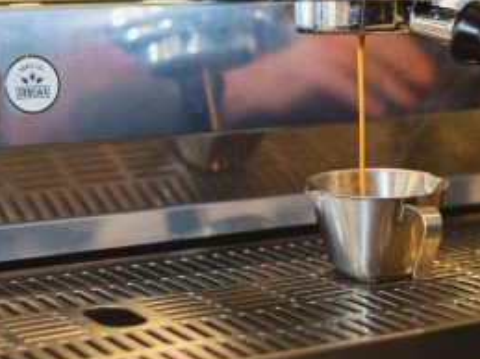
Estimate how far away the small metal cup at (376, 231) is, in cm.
71.8
